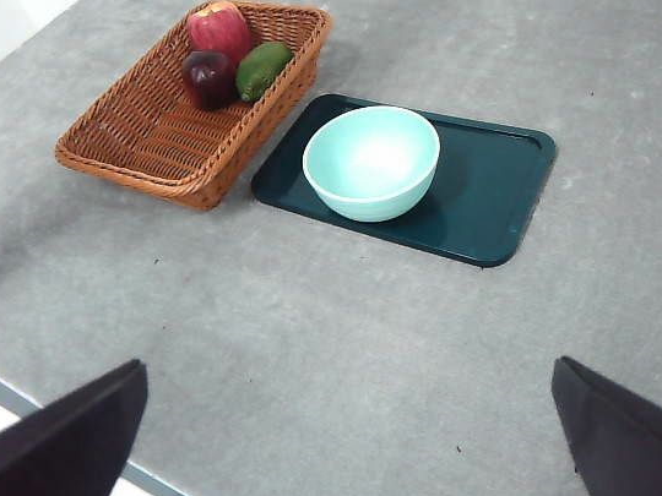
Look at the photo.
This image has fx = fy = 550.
Q: Depth to the green fruit seen at x=262, y=70, please. Reply in plain English.
A: Looks like 58.7 cm.
Q: When you look at this photo, can you tell me which of the two, the spot at x=283, y=276 or the red fruit seen at x=220, y=27, is positioned farther away from the camera that took it? Reply in plain English.
A: I think the red fruit seen at x=220, y=27.
Q: dist the red fruit seen at x=220, y=27 to the dark purple fruit seen at x=206, y=77? Reply in plain English.
A: It's about 7.1 cm.
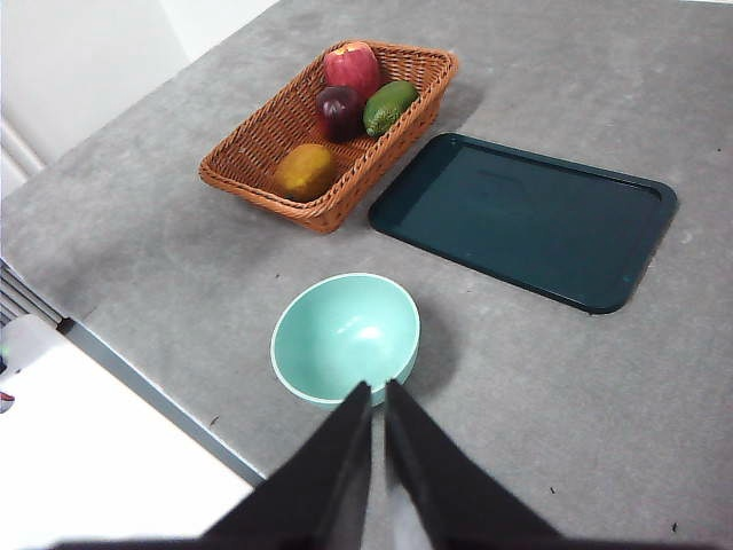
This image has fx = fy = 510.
Q: Depth to the spot at x=691, y=374, please. Reply in plain English.
A: Looks like 38.0 cm.
Q: When you look at this photo, can you tell me which of the two, the spot at x=685, y=368 or the yellow-brown fruit seen at x=302, y=172, is positioned farther away from the camera that took it? Reply in plain English.
A: I think the yellow-brown fruit seen at x=302, y=172.
Q: dist the yellow-brown fruit seen at x=302, y=172 to the spot at x=479, y=162? Reply in plain English.
A: It's about 19.3 cm.
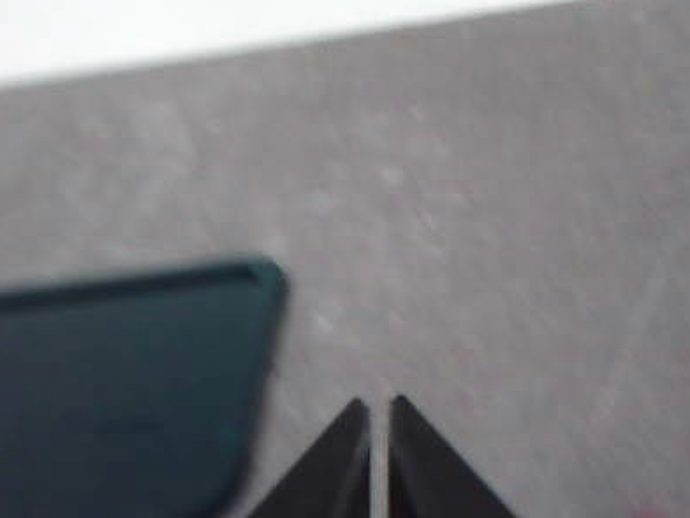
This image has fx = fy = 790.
Q: Depth to the spot at x=132, y=397, please. Reply in plain English.
A: Looks like 34.3 cm.
Q: When you look at this photo, can you tell me which of the two, the spot at x=178, y=120 or the dark rounded slab seen at x=27, y=402, is positioned farther away from the camera that took it? Reply in plain English.
A: I think the spot at x=178, y=120.
Q: dist the spot at x=639, y=481 to the dark rounded slab seen at x=27, y=402? Reply in plain English.
A: It's about 25.3 cm.
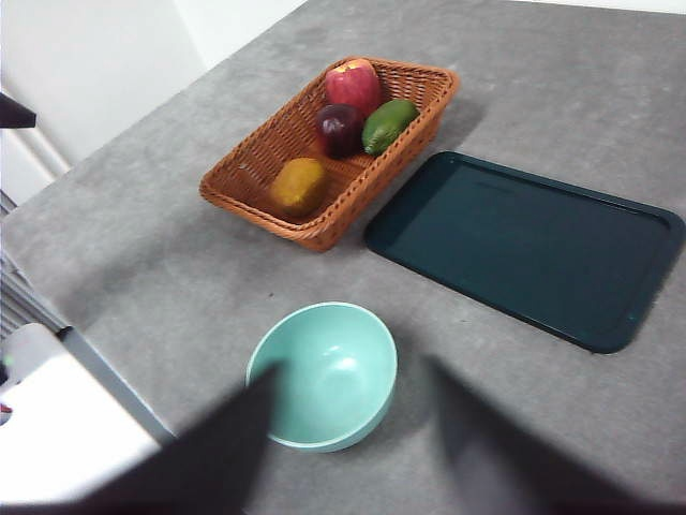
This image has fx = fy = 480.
Q: Depth to the dark purple fruit seen at x=339, y=128, please. Reply in plain English.
A: Looks like 56.1 cm.
Q: When you look at this photo, can you tell me which of the two, the mint-teal bowl seen at x=326, y=374 or the yellow-brown fruit seen at x=300, y=185, is positioned farther away from the camera that took it? Reply in plain English.
A: I think the yellow-brown fruit.
Q: dist the mint-teal bowl seen at x=326, y=374 to the green fruit seen at x=387, y=123? Reply in plain English.
A: It's about 28.9 cm.
